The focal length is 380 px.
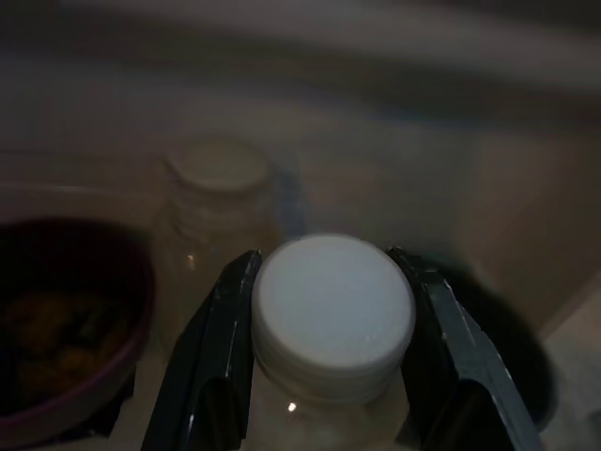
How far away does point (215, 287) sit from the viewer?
8.2cm

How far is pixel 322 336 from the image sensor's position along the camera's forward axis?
73 millimetres

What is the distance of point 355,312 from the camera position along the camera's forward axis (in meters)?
0.08

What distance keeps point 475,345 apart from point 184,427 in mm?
52

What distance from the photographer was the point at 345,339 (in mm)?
73

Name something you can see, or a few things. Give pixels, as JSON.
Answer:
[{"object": "clear bottle", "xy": [331, 315]}]

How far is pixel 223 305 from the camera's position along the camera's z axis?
0.08 m

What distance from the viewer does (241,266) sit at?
0.09 meters

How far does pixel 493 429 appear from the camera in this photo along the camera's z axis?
61mm

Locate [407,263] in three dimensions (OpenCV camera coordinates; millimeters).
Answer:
(24, 10, 90)

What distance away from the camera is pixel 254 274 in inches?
3.52

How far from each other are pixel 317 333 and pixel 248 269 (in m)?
0.02

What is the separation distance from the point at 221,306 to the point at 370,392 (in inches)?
1.38

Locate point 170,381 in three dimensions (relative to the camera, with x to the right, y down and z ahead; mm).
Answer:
(-23, 27, 66)
